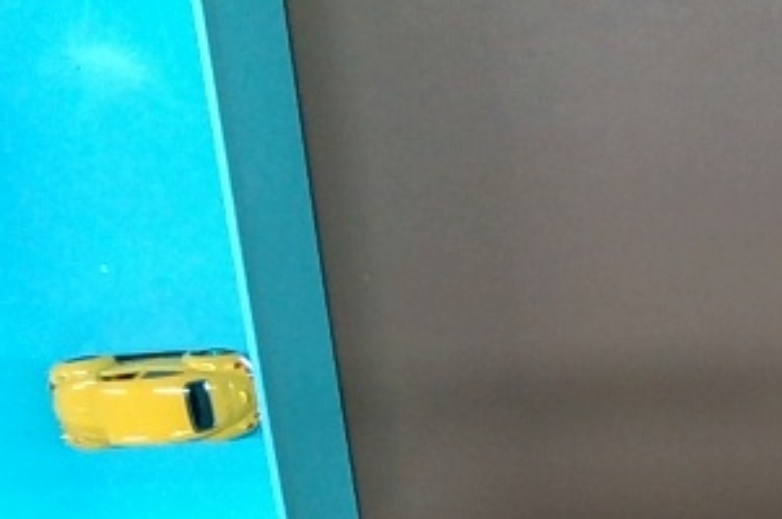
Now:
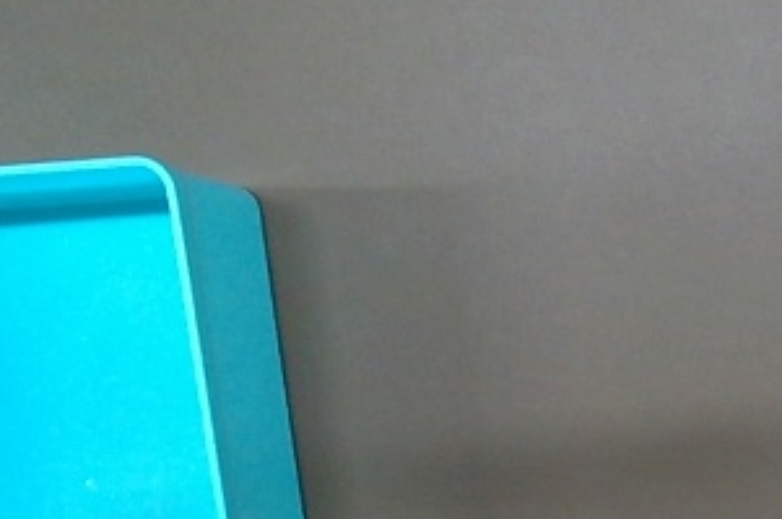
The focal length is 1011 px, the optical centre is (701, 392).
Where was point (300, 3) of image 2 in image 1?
out of view
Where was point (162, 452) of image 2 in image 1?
[180, 239]
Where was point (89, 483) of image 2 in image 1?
[105, 270]
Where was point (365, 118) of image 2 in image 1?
out of view
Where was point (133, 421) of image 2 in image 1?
[150, 204]
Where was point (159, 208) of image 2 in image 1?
out of view
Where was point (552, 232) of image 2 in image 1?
[594, 7]
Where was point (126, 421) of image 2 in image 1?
[141, 204]
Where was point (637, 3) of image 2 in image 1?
out of view
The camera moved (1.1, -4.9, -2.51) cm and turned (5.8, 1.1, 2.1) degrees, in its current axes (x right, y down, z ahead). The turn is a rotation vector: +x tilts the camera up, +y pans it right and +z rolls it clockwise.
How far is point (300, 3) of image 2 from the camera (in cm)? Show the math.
Match in image 1: out of view, so can't triangulate
Depth ≈ 49.0 cm
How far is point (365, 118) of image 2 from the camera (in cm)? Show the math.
Match in image 1: out of view, so can't triangulate
Depth ≈ 50.1 cm
